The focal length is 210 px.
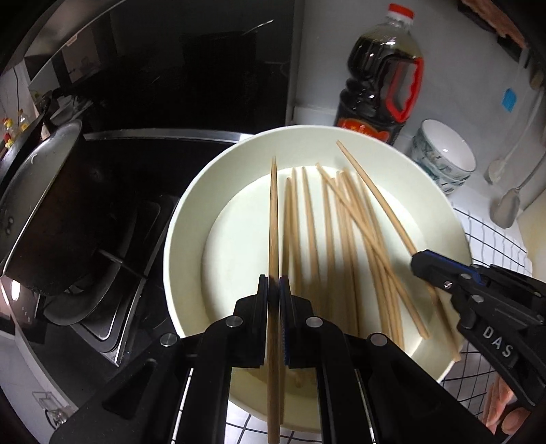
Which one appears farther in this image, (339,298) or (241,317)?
(339,298)

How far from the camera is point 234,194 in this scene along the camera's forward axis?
0.23 metres

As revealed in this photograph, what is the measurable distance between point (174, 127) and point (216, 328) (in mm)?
372

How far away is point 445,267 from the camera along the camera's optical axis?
3.86 inches

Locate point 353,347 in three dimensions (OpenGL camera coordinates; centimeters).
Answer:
(3.1, -4.6, -6.8)

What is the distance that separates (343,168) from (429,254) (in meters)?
0.17

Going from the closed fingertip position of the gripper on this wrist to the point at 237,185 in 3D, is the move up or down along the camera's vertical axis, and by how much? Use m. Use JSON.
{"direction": "up", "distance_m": 0.082}

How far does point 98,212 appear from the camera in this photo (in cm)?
15.2

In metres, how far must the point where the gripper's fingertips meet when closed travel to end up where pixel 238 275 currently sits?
0.07

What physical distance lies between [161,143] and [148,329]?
310 mm

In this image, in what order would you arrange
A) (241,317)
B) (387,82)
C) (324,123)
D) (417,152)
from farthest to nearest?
(324,123), (417,152), (387,82), (241,317)

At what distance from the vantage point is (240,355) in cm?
6.8

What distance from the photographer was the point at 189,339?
73 mm

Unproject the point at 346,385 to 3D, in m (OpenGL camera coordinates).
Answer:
(0.022, -0.047, -0.047)

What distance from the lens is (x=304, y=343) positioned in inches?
2.87

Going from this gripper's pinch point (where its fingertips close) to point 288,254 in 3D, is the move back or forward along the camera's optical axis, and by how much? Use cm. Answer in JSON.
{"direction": "forward", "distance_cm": 6.7}

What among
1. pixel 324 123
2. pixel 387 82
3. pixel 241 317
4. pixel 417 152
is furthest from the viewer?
pixel 324 123

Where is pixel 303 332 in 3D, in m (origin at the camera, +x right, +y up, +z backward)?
(0.013, -0.043, -0.078)

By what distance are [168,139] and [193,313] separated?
0.32 metres

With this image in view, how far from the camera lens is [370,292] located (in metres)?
0.18

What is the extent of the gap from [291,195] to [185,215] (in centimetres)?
11.8

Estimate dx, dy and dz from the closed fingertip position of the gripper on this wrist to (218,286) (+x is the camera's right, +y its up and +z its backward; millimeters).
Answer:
(-49, -18, -51)

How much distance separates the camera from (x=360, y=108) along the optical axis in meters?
0.21

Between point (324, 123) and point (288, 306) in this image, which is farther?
point (324, 123)

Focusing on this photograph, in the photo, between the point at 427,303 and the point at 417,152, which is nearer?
the point at 427,303

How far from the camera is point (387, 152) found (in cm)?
21.3

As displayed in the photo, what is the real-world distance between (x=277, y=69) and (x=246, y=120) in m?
0.10
